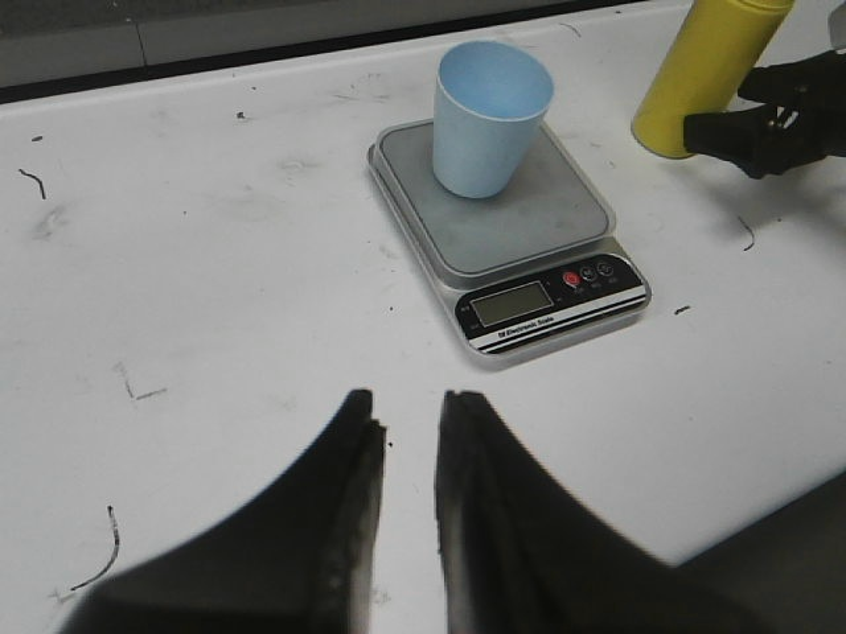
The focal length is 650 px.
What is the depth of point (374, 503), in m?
0.115
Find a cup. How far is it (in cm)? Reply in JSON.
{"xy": [495, 91], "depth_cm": 44.6}
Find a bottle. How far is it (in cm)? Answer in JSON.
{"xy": [723, 36], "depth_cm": 47.6}
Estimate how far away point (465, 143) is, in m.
0.408
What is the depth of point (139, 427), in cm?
37.1
